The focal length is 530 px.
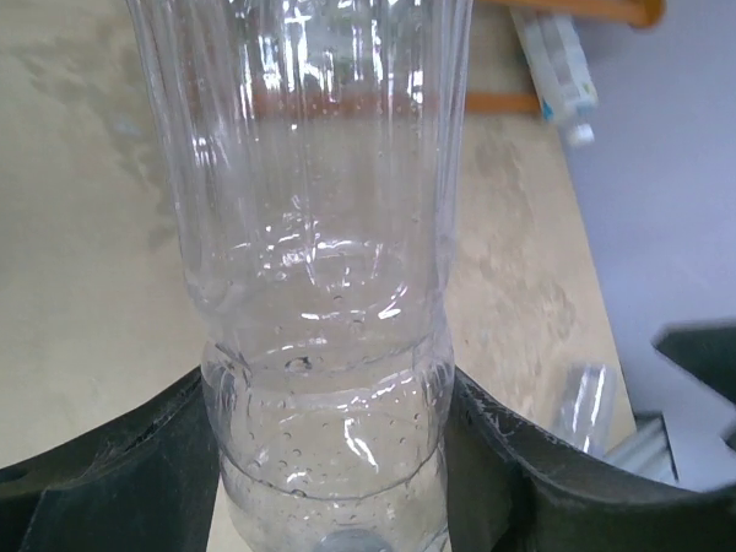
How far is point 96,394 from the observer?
0.365m

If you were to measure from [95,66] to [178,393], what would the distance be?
1.257 ft

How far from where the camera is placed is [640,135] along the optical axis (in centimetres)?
69.1

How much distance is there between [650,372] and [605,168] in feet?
0.980

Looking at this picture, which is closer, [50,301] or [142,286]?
[50,301]

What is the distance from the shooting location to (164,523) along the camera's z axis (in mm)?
89

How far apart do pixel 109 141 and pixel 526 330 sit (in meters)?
0.483

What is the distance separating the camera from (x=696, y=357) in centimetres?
23.4

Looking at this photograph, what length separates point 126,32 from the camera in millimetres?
421

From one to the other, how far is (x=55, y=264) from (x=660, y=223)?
0.690m

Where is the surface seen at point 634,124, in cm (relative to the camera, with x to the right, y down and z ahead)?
(34.8, -19.7, 69.5)

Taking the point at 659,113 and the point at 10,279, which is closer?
the point at 10,279

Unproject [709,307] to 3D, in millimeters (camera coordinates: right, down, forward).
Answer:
(434, 40, 671)

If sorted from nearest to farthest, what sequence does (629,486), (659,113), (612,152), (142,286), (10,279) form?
(629,486) < (10,279) < (142,286) < (659,113) < (612,152)

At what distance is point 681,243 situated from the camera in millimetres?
682

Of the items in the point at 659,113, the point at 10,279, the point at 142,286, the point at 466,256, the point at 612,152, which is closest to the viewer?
the point at 10,279

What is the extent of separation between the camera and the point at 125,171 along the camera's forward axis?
40.3cm

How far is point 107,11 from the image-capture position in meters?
0.414

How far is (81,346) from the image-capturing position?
365mm

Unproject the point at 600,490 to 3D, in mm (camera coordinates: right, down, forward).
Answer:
(29, 26, 65)

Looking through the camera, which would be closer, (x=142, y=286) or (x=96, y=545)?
(x=96, y=545)

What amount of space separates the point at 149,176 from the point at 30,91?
9.7 cm

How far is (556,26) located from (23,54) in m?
0.555
